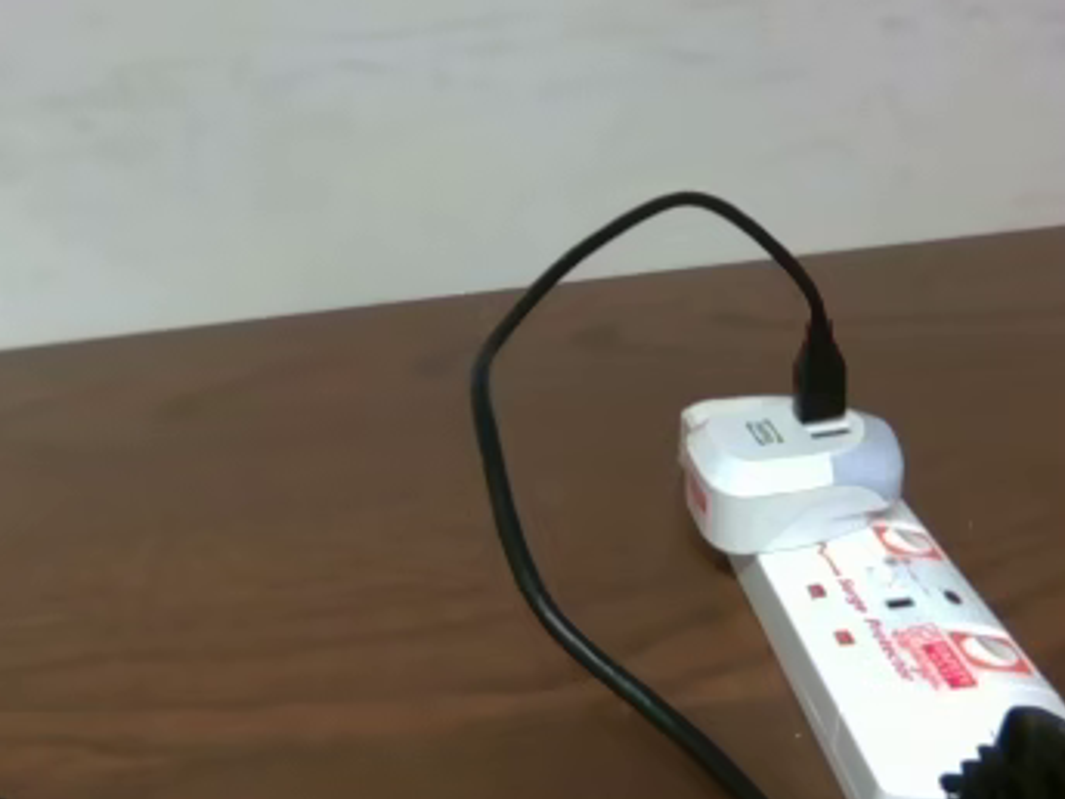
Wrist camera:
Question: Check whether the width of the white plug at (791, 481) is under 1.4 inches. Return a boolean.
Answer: false

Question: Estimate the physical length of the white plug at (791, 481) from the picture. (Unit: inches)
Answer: That's around 2.8 inches.

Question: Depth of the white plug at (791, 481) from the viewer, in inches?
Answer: About 13.2 inches.

